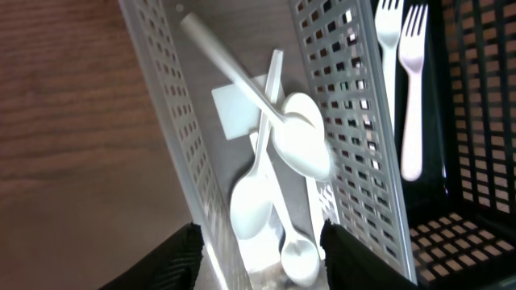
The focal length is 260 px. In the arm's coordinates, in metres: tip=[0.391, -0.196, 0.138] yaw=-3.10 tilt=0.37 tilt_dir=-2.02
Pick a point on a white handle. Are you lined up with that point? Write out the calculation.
White handle: pixel (413, 133)
Going straight down, the gripper lands at: (229, 162)
Gap right in the image ≈ 0.171 m
Gap up in the image ≈ 0.027 m
Image right, in the arm's axes = (cos(yaw), sin(yaw)) = (cos(-3.10), sin(-3.10)) = (-0.999, -0.042)
Image up, in the arm's axes = (-sin(yaw), cos(yaw)) = (0.042, -0.999)
Move = gap right × image right + gap up × image up = 0.171 × (-0.999, -0.042) + 0.027 × (0.042, -0.999) = (-0.170, -0.034) m
Goal = tip + move = (0.391, -0.196) + (-0.170, -0.034) = (0.221, -0.230) m
Distance to move = √((-0.170)² + (-0.034)²) = 0.173 m
Lined up (within 0.02 m)? 0.173 ≥ 0.02, so no
